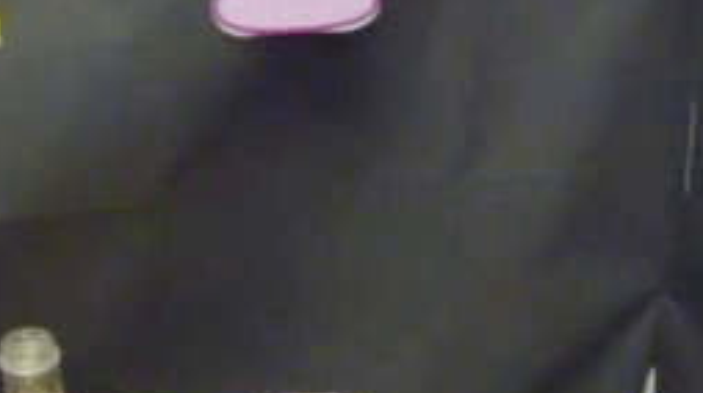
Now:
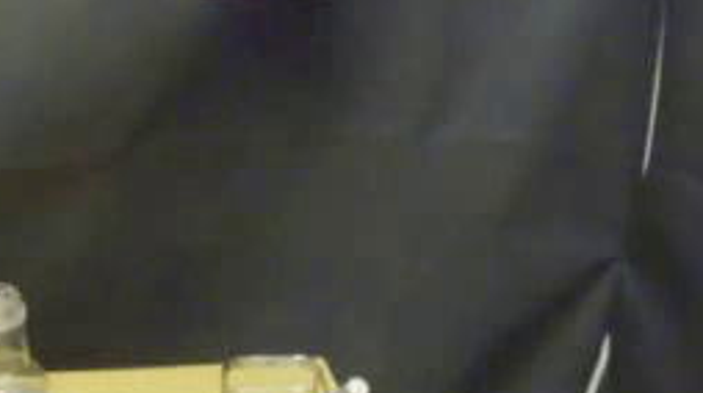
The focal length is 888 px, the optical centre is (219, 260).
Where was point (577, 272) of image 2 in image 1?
[620, 306]
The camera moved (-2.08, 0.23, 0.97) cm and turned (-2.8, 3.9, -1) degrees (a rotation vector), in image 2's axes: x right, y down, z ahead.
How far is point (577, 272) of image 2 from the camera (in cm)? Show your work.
In image 1: (620, 306)
Lens distortion: too large to triangulate
Depth by eye ~ 98.8 cm
